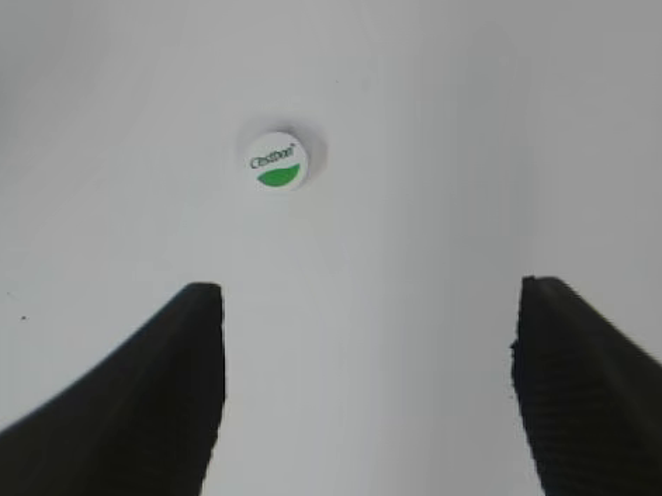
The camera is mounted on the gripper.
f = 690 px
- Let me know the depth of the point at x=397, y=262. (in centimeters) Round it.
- Approximately 34 centimeters
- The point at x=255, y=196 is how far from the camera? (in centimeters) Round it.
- Approximately 34 centimeters
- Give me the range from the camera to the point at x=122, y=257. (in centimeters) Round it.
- Approximately 34 centimeters
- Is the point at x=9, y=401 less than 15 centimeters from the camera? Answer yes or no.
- No
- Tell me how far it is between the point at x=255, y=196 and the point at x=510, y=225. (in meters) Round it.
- Approximately 0.13 meters
